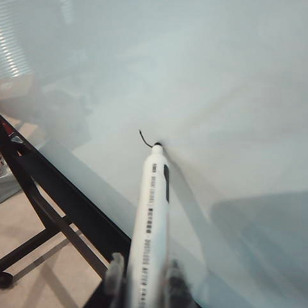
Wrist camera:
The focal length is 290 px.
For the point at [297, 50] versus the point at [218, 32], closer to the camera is the point at [297, 50].
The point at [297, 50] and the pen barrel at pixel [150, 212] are 8 centimetres apart.
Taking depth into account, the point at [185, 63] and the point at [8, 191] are 183 centimetres apart.
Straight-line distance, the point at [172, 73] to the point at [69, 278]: 124 centimetres.
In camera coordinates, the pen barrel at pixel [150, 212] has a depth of 12 centimetres.
